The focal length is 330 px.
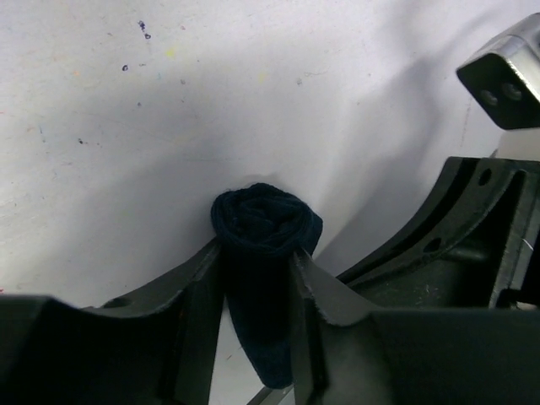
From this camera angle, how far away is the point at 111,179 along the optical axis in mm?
122

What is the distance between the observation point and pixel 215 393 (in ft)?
0.544

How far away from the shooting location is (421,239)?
15.3 centimetres

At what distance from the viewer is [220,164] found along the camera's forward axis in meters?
0.147

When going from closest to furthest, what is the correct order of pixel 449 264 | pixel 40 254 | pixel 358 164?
pixel 40 254 < pixel 449 264 < pixel 358 164

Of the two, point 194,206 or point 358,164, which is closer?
point 194,206

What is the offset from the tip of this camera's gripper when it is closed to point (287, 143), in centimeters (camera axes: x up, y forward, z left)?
(4.8, 1.7, -1.5)

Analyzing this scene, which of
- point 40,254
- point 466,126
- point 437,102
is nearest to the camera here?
point 40,254

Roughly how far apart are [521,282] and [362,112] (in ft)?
0.383

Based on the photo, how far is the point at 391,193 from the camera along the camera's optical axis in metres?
0.223

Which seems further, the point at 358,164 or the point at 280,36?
the point at 358,164

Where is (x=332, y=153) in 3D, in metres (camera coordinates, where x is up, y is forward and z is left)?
(0.028, 0.185, -0.036)

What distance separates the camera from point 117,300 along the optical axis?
0.076 m

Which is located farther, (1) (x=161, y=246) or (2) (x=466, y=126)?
(2) (x=466, y=126)

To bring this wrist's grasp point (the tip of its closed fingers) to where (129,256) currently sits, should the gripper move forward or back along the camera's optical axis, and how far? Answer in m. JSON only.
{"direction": "back", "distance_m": 0.019}

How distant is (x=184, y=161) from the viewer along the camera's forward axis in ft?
0.451

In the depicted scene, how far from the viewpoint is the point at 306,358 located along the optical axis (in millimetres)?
70

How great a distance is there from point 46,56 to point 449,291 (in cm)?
17.3

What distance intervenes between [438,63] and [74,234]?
246mm

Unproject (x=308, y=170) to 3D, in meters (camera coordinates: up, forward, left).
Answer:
(0.018, 0.177, -0.021)

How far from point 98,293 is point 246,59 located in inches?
4.53

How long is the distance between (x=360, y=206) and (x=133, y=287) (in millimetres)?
138

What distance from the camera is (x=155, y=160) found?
0.429 ft

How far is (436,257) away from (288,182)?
77 mm

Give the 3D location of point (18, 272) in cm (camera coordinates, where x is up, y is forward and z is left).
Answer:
(-2.3, 11.0, 8.5)

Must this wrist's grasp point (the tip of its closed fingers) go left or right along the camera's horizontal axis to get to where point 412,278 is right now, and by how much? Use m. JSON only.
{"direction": "right", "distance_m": 0.067}

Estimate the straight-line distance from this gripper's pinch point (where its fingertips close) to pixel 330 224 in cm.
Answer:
6.1
